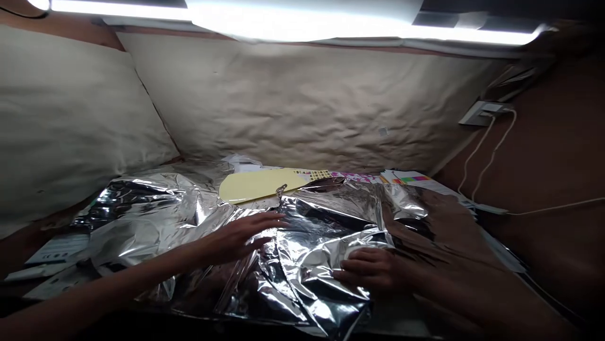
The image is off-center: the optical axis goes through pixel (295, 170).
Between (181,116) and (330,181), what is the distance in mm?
684

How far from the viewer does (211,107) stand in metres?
0.523

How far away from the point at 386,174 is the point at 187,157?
941 mm

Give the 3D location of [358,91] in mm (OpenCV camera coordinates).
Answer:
(197, -325, 460)

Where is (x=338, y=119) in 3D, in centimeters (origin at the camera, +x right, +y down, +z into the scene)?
(15.5, -24.2, 53.2)

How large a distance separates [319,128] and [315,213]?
39.5 cm

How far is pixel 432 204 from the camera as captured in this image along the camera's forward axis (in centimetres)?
49.5

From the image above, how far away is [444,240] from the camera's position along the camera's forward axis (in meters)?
0.412

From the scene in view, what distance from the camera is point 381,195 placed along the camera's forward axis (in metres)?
0.561

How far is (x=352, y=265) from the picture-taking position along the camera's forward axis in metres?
0.285

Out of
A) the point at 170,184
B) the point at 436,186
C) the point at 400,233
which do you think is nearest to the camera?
the point at 400,233

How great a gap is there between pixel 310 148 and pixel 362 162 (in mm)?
256

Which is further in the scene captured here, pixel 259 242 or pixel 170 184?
pixel 170 184

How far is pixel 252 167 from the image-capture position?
0.683 meters

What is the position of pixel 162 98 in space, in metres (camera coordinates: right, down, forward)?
(-0.487, -0.345, 0.540)

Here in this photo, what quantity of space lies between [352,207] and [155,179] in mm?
672

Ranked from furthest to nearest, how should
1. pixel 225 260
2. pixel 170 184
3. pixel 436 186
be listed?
pixel 436 186 > pixel 170 184 > pixel 225 260

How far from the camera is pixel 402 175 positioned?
2.097ft

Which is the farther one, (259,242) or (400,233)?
(400,233)

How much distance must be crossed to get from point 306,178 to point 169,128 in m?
0.654

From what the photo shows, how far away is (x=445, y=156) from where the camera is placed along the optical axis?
2.084ft

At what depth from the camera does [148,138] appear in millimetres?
537

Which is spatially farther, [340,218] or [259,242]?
[340,218]
